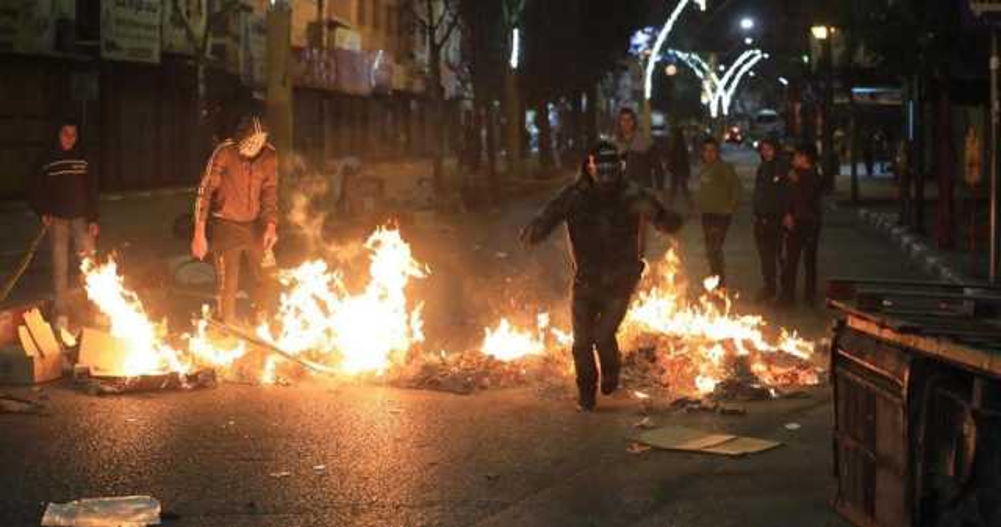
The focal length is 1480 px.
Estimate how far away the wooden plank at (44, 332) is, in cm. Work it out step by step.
Endpoints: (30, 309), (54, 355)
True size ~ 36.5 cm
Size in the image = sqrt((54 - 30)**2 + (355 - 309)**2) = 52 px
Depth = focal length * true size / size in the image = 1480 * 36.5 / 52 = 1038.8 cm
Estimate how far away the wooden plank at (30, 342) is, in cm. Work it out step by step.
Endpoints: (18, 326), (35, 357)
True size ~ 24.3 cm
Size in the image = sqrt((35 - 18)**2 + (357 - 326)**2) = 35 px
Depth = focal length * true size / size in the image = 1480 * 24.3 / 35 = 1027.5 cm
